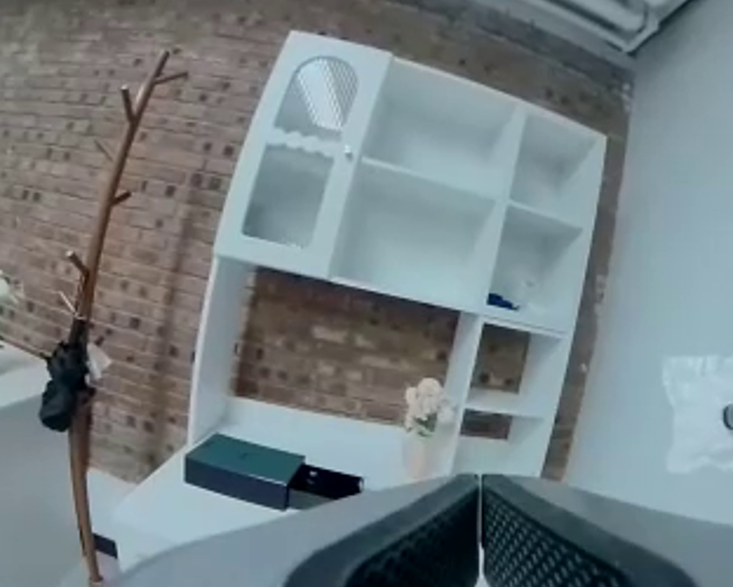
From where this photo was taken, how far away is the spot at pixel (299, 104)?
Answer: 912 millimetres
Roughly how far is the spot at pixel (299, 104) from the spot at pixel (222, 343) in the actual scene?
Answer: 689 millimetres
So how far away from us is the spot at pixel (409, 52) in this picture?
Answer: 1236 millimetres
